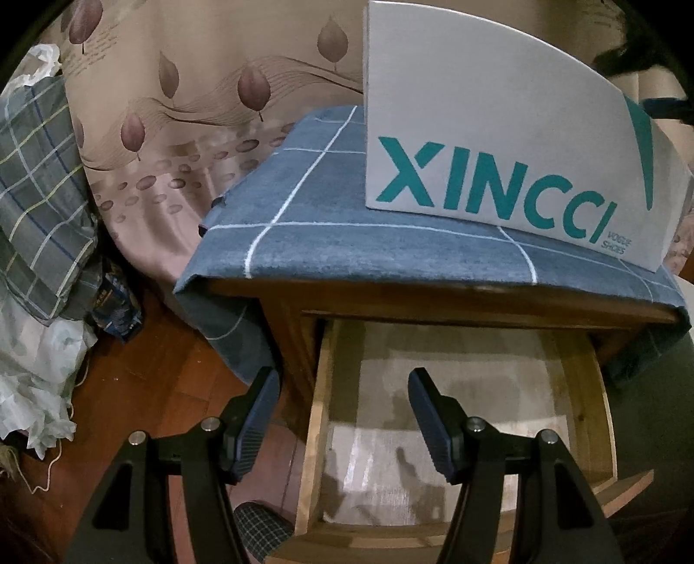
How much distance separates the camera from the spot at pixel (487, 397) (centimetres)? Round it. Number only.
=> 29
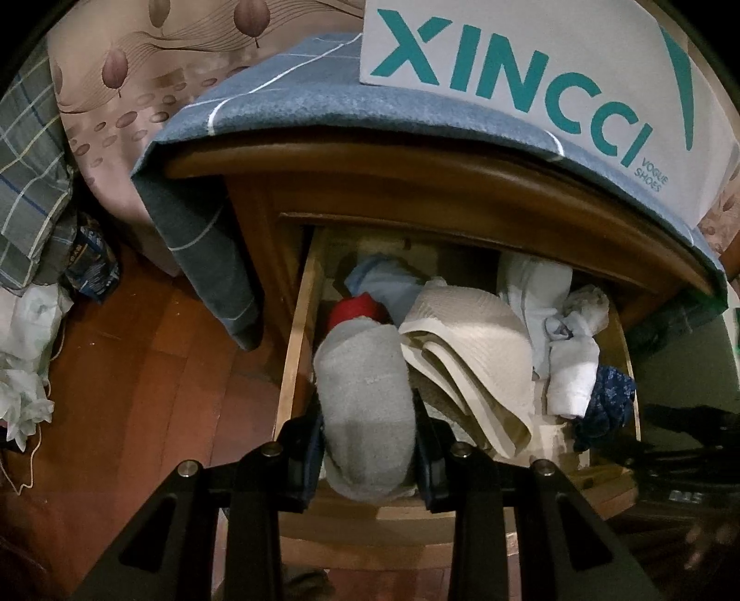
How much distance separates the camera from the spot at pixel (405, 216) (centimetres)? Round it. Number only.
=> 17
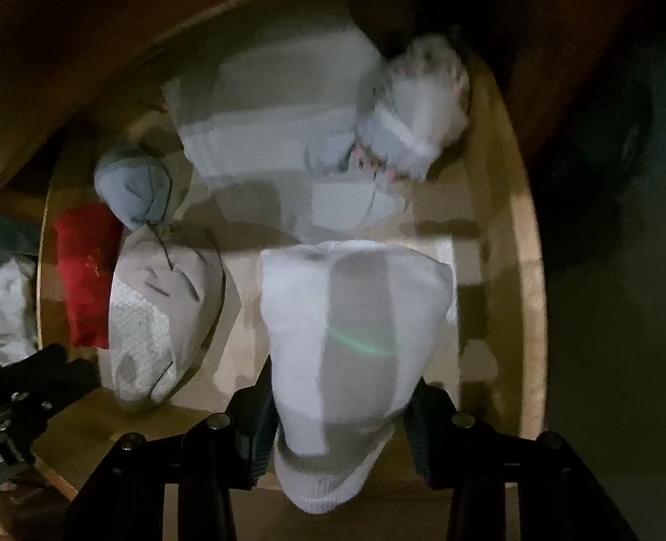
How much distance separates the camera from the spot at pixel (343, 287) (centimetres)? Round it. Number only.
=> 9
